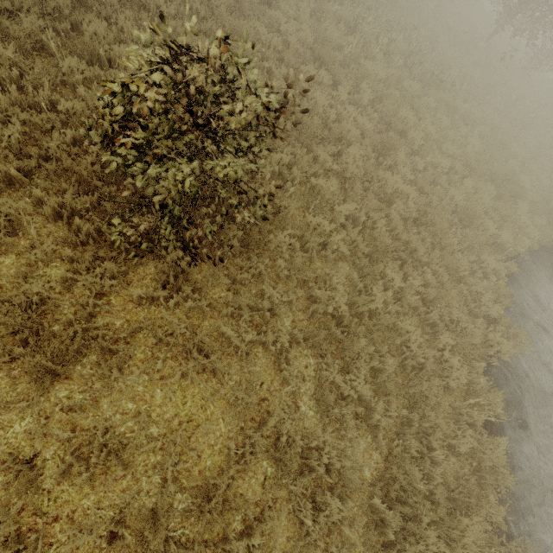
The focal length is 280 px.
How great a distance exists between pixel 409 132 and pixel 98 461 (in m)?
10.3

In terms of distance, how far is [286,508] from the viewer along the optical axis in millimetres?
3312

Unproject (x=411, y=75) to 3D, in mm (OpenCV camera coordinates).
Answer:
(5391, -8009, 11023)

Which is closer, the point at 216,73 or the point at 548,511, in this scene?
the point at 216,73

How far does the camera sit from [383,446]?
14.0 ft

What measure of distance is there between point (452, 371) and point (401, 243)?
285cm

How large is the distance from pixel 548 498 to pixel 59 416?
8.62 meters

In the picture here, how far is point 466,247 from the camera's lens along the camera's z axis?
745 cm

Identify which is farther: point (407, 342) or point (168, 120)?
point (407, 342)

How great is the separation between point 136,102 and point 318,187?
4037mm

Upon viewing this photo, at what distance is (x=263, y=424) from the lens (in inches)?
150

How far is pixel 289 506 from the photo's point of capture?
10.8 ft

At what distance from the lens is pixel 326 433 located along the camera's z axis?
3832 millimetres

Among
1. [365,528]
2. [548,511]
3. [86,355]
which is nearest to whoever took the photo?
[86,355]

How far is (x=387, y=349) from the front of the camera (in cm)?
496

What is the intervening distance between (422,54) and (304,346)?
1441 centimetres

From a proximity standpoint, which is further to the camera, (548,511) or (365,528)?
(548,511)

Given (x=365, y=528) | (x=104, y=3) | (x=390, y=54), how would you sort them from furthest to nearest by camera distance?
(x=390, y=54), (x=104, y=3), (x=365, y=528)

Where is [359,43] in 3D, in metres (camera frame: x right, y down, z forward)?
(2.91, -8.13, 9.66)

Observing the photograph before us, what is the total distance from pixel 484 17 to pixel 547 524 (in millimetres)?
34354

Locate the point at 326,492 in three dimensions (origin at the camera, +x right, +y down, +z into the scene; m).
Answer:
(0.64, 2.77, 3.55)

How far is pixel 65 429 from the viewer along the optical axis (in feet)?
10.2

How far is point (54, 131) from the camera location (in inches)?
167
